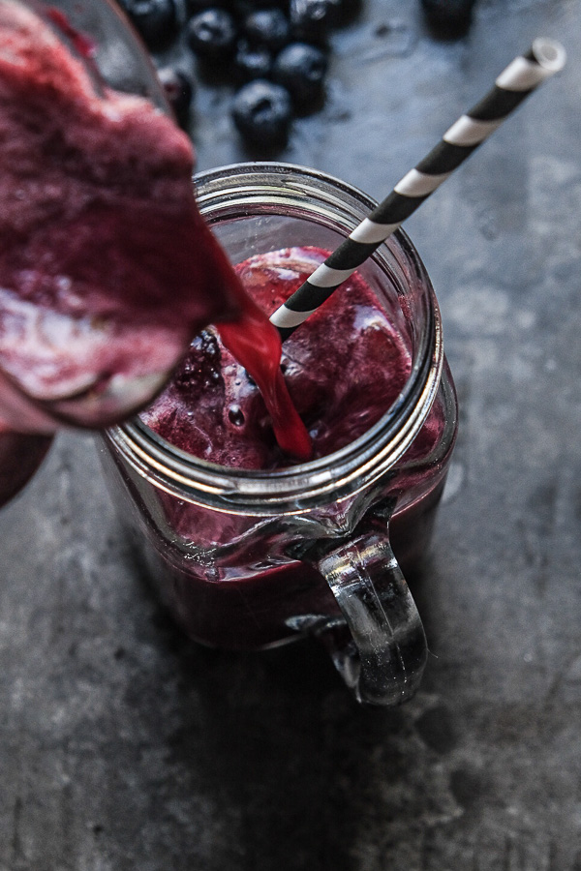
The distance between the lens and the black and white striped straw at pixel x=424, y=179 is 256 mm.
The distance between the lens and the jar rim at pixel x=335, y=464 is 278 mm.
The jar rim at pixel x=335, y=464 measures 71 mm across.
